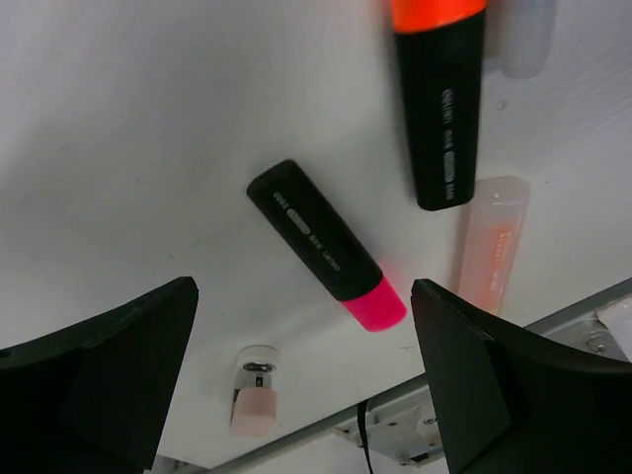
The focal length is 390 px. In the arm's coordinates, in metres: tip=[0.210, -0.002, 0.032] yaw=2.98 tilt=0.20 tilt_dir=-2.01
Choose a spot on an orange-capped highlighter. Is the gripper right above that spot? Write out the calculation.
Orange-capped highlighter: pixel (439, 34)
Spot straight below the gripper: (302, 250)
Offset right in the picture: about 0.042 m
Offset up in the picture: about 0.084 m
Picture right, in the arm's axes = (cos(yaw), sin(yaw)) = (cos(2.98), sin(2.98)) = (-0.987, 0.161)
Picture up, in the arm's axes = (-sin(yaw), cos(yaw)) = (-0.161, -0.987)
Move = offset right * picture right + offset up * picture up = 0.042 * (-0.987, 0.161) + 0.084 * (-0.161, -0.987) = (-0.055, -0.076) m
Target = tip + move = (0.210, -0.002) + (-0.055, -0.076) = (0.155, -0.078) m
Distance to move = sqrt((-0.055)^2 + (-0.076)^2) = 0.094 m
Lined up (within 0.02 m)? 0.094 >= 0.02, so no
